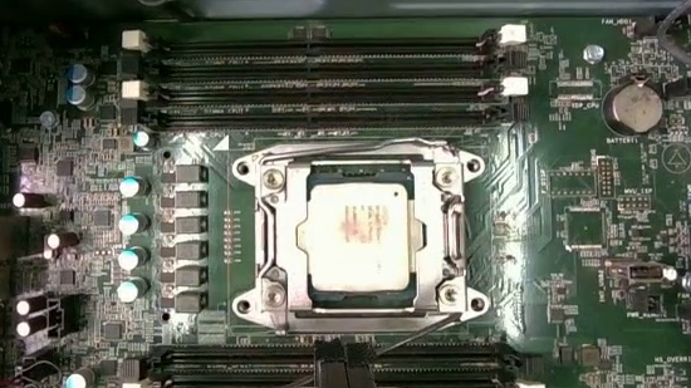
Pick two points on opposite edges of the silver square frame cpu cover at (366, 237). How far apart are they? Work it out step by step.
Actual size ≈ 8.4 cm
Edge pixels: (254, 241), (465, 234)
Size in the image = √((465 − 254)² + (241 − 234)²) = 211 px
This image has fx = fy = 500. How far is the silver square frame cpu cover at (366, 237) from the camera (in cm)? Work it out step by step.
Distance = focal length × actual size / size in the image = 500 × 8.4 / 211 = 19.9 cm
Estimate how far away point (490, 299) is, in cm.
20.0
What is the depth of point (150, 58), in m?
0.20
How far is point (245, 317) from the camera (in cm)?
19.9
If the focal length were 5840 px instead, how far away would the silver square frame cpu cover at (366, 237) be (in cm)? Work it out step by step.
Distance = focal length × actual size / size in the image = 5840 × 8.4 / 211 = 232.5 cm
